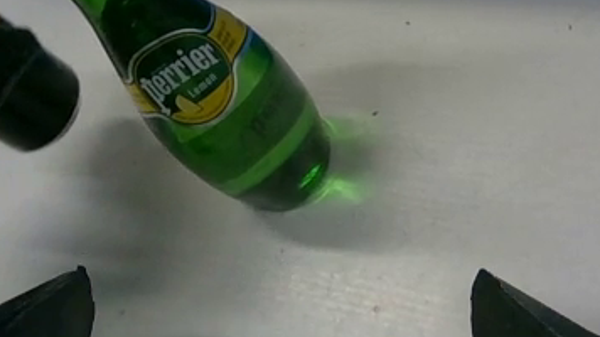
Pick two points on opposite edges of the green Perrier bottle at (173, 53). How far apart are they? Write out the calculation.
True span ≈ 4.8 cm
Edges: (132, 95), (219, 8)
Span in pixels = √((219 - 132)² + (95 - 8)²) = 123 px
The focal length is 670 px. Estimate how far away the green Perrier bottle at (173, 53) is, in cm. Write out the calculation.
Distance from the camera = focal length × true span / span in pixels = 670 × 4.8 / 123 = 26.1 cm
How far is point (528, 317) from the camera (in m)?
0.112
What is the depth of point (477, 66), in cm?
34.2
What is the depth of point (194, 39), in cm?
24.5
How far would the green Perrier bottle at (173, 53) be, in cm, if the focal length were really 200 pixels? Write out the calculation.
Distance from the camera = focal length × true span / span in pixels = 200 × 4.8 / 123 = 7.8 cm
